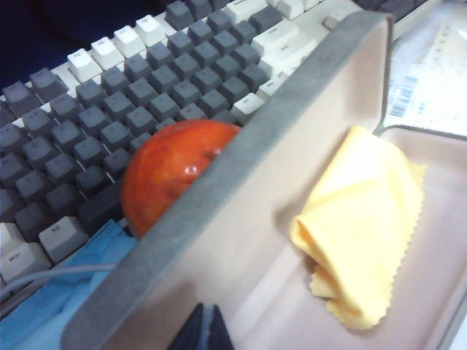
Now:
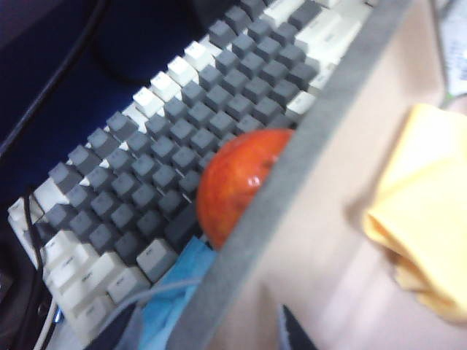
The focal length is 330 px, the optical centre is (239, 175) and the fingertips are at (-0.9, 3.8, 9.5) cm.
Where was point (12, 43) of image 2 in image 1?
out of view
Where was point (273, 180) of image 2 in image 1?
[215, 170]
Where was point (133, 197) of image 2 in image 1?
[46, 166]
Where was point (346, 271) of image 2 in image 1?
[266, 272]
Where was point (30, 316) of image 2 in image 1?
out of view
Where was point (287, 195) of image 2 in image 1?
[228, 187]
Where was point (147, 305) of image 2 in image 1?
[44, 288]
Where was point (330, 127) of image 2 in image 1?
[280, 128]
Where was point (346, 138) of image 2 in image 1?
[293, 143]
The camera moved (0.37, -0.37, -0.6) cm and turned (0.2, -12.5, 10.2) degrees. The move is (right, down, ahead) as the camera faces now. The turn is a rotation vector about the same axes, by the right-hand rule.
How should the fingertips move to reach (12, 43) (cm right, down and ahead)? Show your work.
Same point in image 1: out of view, so can't triangulate
Estimated depth ≈ 22.3 cm
Right of the camera = (x - centre x) · depth / focal length = (12 - 239) · 22.3 / 330 = -15.3 cm
Down from the camera = (y - centre y) · depth / focal length = (43 - 175) · 22.3 / 330 = -8.9 cm
Offset = (right, down, depth) - fingertips = (-15.3, -8.9, 22.3) - (-0.9, 3.8, 9.5) = (-14.4, -12.7, 12.8) cm
Would the fingertips close on that exact spot? no
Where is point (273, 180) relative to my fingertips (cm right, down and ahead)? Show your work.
Same point in image 1: (215, 170)
Lens distortion: small
Corrected for the turn = (215, 170) rotated by (-0.2, 12.5, -10.2) degrees = (287, 169)
Shift in x = 287 - 273 = 14 px
Pixels from centre = 287 - 239 = 48 px
Depth = (focal length · move right - pixels from centre · move ahead) / shift = (330 · 0.37 - 48 · (-0.6)) / 14 = (122.1 - (-28.8)) / 14 = 150.9 / 14 = 10.8 cm
Right of the camera = (x - centre x) · depth / focal length = (273 - 239) · 10.8 / 330 = 1.1 cm
Down from the camera = (y - centre y) · depth / focal length = (180 - 175) · 10.8 / 330 = 0.2 cm
Offset = (right, down, depth) - fingertips = (1.1, 0.2, 10.8) - (-0.9, 3.8, 9.5) = (2.0, -3.6, 1.3) cm
Would the fingertips close on that exact spot? no
